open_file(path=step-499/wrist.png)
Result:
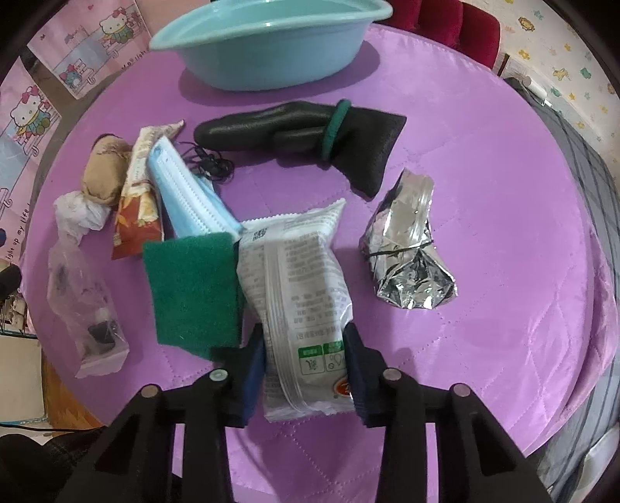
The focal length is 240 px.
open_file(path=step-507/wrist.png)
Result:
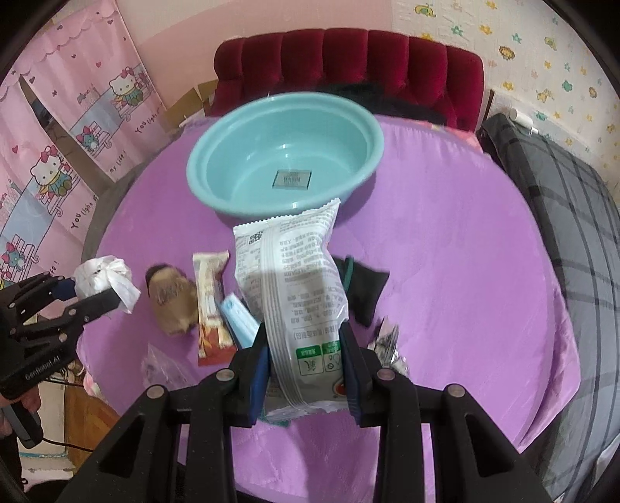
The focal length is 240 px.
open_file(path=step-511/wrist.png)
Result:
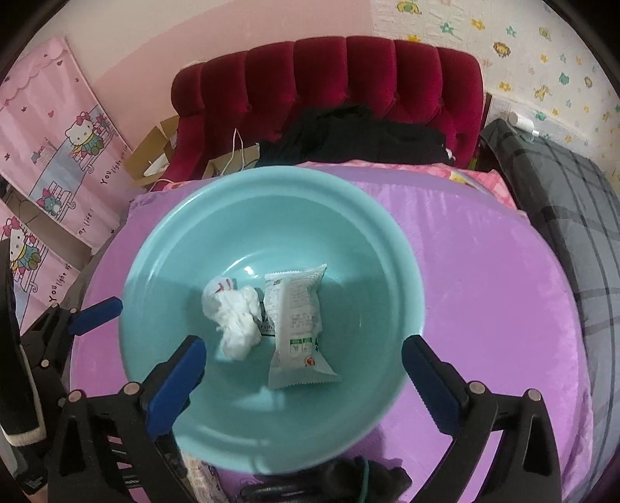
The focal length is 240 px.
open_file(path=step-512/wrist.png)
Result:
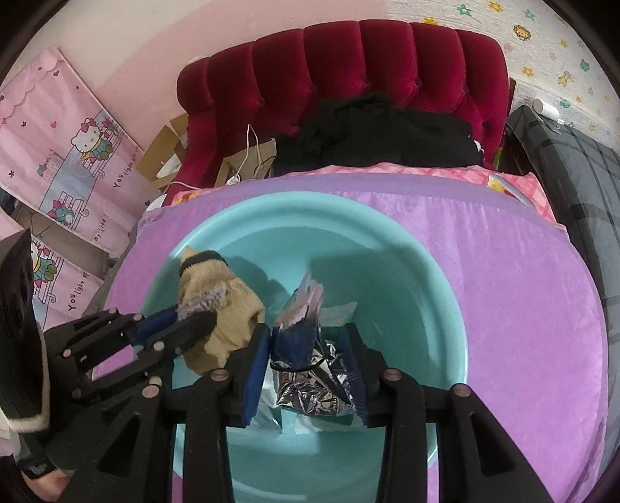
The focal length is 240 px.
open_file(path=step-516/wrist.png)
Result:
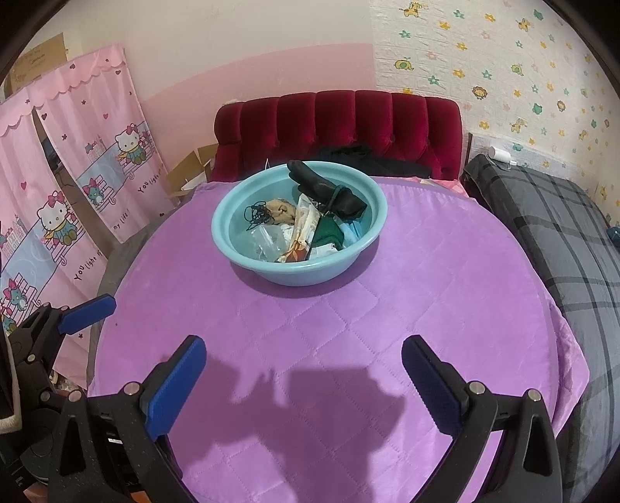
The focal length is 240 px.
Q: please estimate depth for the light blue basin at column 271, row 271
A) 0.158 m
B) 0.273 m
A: B
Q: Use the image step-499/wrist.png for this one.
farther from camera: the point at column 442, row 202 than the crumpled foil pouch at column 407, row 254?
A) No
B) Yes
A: B
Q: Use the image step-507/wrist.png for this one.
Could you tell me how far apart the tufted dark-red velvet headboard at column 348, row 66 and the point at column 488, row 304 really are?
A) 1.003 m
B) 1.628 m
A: A
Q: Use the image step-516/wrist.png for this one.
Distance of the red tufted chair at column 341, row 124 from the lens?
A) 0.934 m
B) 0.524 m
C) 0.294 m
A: A
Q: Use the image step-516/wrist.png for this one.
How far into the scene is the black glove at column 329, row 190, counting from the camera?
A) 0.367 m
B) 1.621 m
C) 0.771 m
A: A
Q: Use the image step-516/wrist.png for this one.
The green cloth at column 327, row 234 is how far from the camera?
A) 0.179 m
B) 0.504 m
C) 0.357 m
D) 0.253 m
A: C
